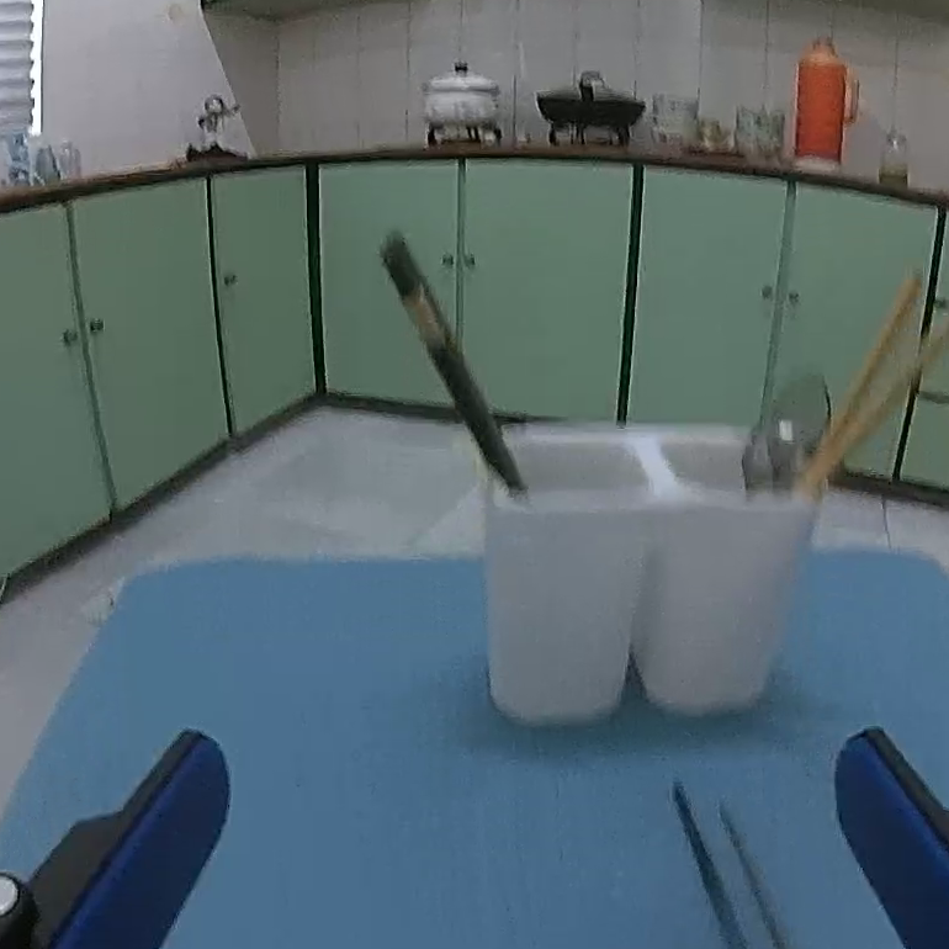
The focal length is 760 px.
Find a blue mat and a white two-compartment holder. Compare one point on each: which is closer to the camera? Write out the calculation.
Blue mat: pixel (345, 836), depth ≈ 29.2 cm
White two-compartment holder: pixel (641, 589), depth ≈ 33.2 cm
Compare the depths: 29.2 < 33.2
Answer: blue mat
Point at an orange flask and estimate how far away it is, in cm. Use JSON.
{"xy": [826, 102], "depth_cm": 149.1}
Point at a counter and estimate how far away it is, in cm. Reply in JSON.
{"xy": [37, 367], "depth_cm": 122.4}
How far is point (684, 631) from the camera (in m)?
0.348
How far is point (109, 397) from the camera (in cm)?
142.0
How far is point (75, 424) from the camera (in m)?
1.349
